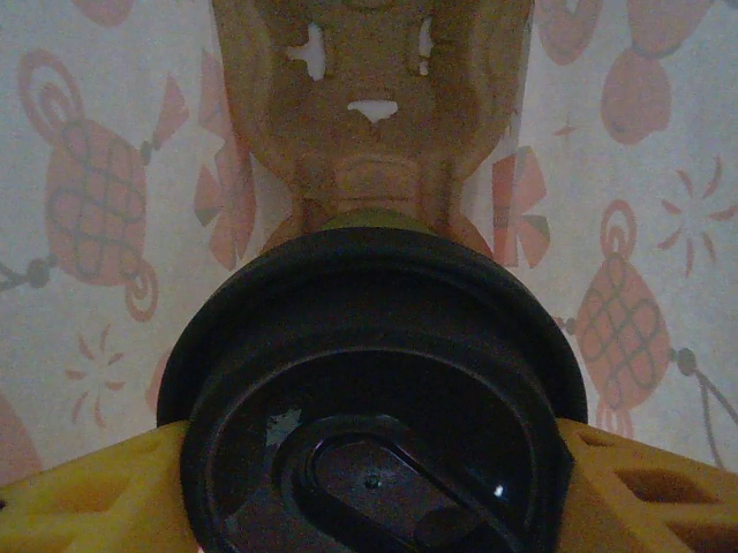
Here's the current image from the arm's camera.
**Question:** What depth does the camera see the coffee at (x=369, y=346) at?
**Answer:** about 6.7 centimeters

**Question:** Find the distance between pixel (x=156, y=452) and the camera.
**Answer:** about 7.7 centimeters

**Question:** Need depth of pixel (x=303, y=379) from the camera.
**Answer:** about 7.4 centimeters

**Question:** Estimate depth: pixel (x=458, y=523).
**Answer:** about 8.2 centimeters

